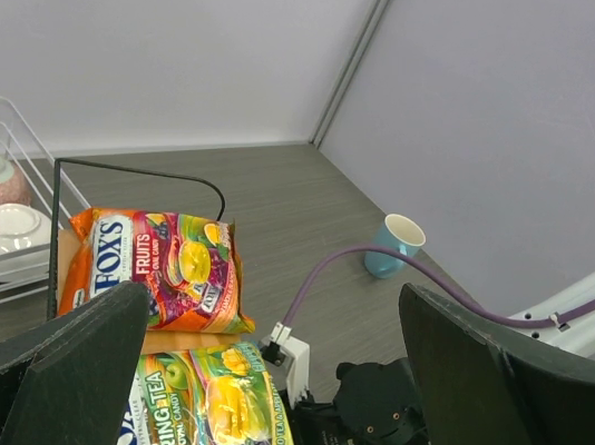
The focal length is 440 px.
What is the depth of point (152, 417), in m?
0.29
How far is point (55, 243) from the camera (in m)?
0.40
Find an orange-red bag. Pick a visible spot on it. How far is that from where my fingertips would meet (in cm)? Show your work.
Where the fingertips would meet: pixel (273, 290), depth ≈ 14.9 cm
Orange-red bag: pixel (178, 254), depth ≈ 39.5 cm
Ahead = object depth - fingertip depth = 39.5 - 14.9 = 24.6 cm
Right of the fingertips ≈ -9.1 cm
Down from the fingertips ≈ -0.3 cm
Total distance = √(ahead² + right² + down²) = √(24.6² + (-9.1)² + (-0.3)²) = 26.2 cm
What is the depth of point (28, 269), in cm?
51.1
